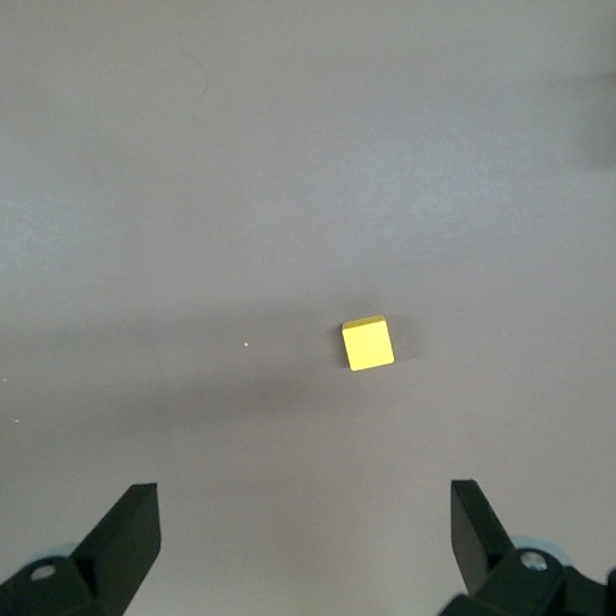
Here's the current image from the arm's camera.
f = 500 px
1. Tell me the along-axis distance from the gripper's tips to the block at pixel (366, 343).
A) 0.120 meters
B) 0.178 meters
C) 0.265 meters
D) 0.394 meters
D
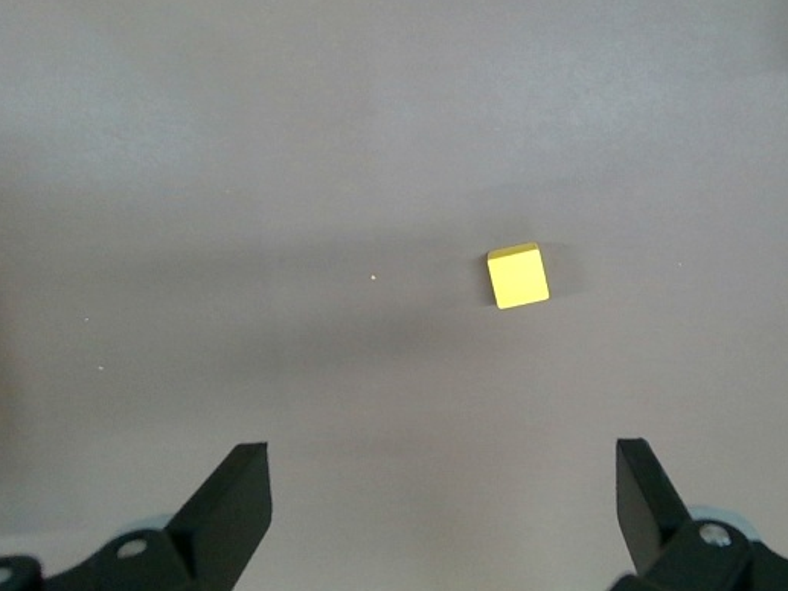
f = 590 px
2. Tell me the along-axis distance from the gripper's tips to the block at pixel (517, 279).
A) 1.527 meters
B) 0.775 meters
C) 0.394 meters
D) 3.007 meters
C
